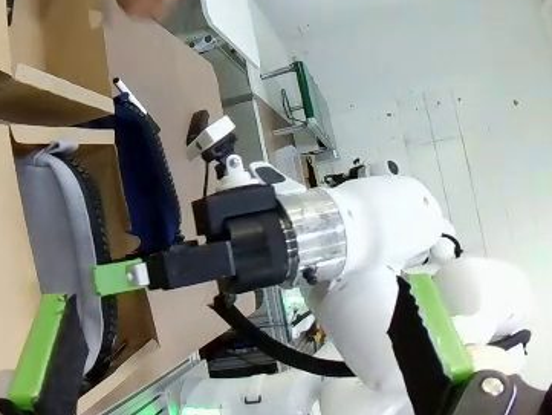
Compute the depth of point (483,190) in camera coordinates. Use meters. Leave out the unit.
3.21
How far apart are point (363,204) and point (483,190) in real space, point to point? Use meters. Leave out the unit.
2.94
Depth difference? point (358,2) vs. point (282,104). Use meters. Leave out the unit.
0.81
Which has the lower depth value, point (459,114) or point (123,40)?
point (123,40)
Guess how far point (363,204) is from the lens. Use meters. Leave out the unit.
0.52
Point (164,187): more than 0.5 m from the lens or not? True or false?
true
